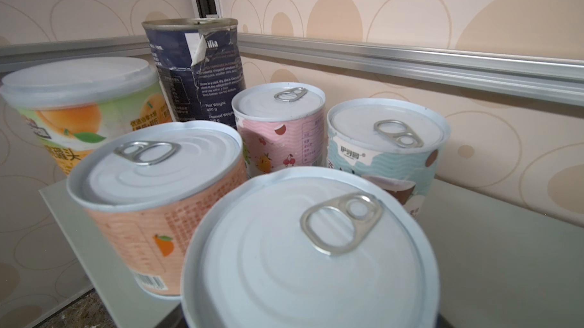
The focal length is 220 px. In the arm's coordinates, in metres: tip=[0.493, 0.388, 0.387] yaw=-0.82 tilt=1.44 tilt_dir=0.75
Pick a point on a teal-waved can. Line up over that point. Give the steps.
Teal-waved can: at (389, 136)
Where the gripper would land: (300, 293)
Error right in the picture ≈ 0.051 m
Error up in the picture ≈ 0.062 m
Picture right, in the arm's axes = (cos(yaw), sin(yaw)) = (cos(-0.82), sin(-0.82)) = (0.682, -0.731)
Picture up, in the arm's axes = (-sin(yaw), cos(yaw)) = (0.731, 0.682)
Move = error right · picture right + error up · picture up = 0.051 · (0.682, -0.731) + 0.062 · (0.731, 0.682) = (0.080, 0.005) m
New position = tip + move = (0.493, 0.388) + (0.080, 0.005) = (0.573, 0.393) m
Length of the move = √(0.080² + 0.005²) = 0.080 m
Lined up before the move (within 0.02 m)? 0.080 ≥ 0.02, so no
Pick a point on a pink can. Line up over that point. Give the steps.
Pink can: at (278, 110)
Where the gripper would land: (300, 293)
Error right in the picture ≈ -0.016 m
Error up in the picture ≈ 0.107 m
Picture right, in the arm's axes = (cos(yaw), sin(yaw)) = (cos(-0.82), sin(-0.82)) = (0.682, -0.731)
Picture up, in the arm's axes = (-sin(yaw), cos(yaw)) = (0.731, 0.682)
Move = error right · picture right + error up · picture up = -0.016 · (0.682, -0.731) + 0.107 · (0.731, 0.682) = (0.067, 0.085) m
New position = tip + move = (0.493, 0.388) + (0.067, 0.085) = (0.560, 0.473) m
Length of the move = √(0.067² + 0.085²) = 0.108 m
Lined up before the move (within 0.02 m)? 0.108 ≥ 0.02, so no
